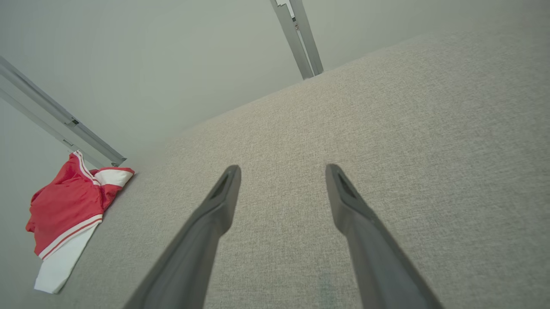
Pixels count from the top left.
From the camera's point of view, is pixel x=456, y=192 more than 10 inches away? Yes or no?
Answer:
No
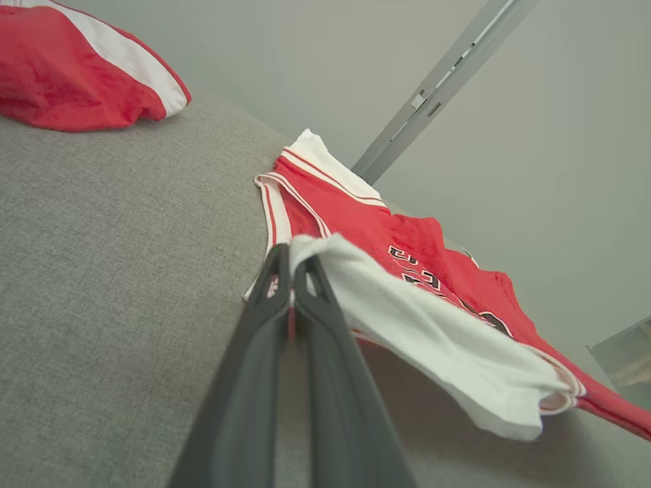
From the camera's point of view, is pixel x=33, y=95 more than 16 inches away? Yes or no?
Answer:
No
